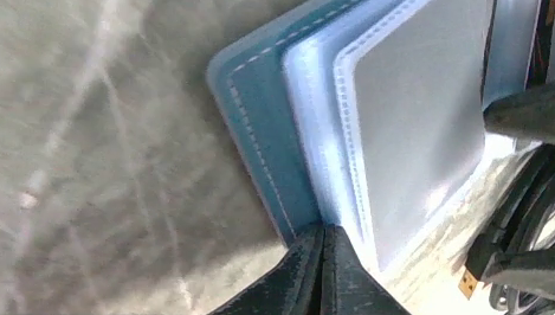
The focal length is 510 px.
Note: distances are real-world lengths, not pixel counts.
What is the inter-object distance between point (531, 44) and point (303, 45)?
0.08m

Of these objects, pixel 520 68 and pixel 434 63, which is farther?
pixel 520 68

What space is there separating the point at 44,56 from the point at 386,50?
63 mm

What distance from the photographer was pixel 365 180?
4.92 inches

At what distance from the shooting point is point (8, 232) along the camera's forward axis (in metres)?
0.10

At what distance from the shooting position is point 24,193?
0.10 metres

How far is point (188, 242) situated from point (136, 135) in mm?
36

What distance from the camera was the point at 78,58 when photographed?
0.290 feet

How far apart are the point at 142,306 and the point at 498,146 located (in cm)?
12.5

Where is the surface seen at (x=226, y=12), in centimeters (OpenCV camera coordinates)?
(-0.9, -2.7, 9.7)

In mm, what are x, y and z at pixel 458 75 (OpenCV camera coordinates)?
(47, -22, 129)

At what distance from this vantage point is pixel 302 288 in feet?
0.31

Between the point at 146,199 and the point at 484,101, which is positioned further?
the point at 484,101

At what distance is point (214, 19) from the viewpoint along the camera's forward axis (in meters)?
0.10

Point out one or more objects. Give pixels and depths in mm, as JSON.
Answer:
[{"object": "card holder", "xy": [253, 111], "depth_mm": 108}]

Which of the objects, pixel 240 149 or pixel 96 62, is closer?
pixel 96 62

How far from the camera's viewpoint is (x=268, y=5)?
101 mm

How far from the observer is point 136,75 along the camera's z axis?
9.5cm
